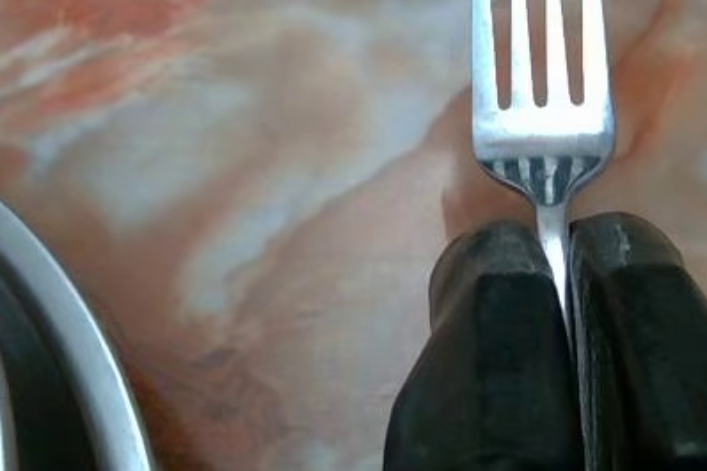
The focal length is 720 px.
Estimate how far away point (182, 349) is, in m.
0.120
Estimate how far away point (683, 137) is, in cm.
15.5
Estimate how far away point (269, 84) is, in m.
0.160
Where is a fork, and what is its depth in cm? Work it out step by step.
Position in the image: (549, 148)
Endpoints: (473, 115), (613, 115)
Apparent size = 613 - 473 = 140 px
True size: about 2.6 cm
Distance from the camera = focal length * true size / apparent size = 720 * 2.6 / 140 = 13.4 cm
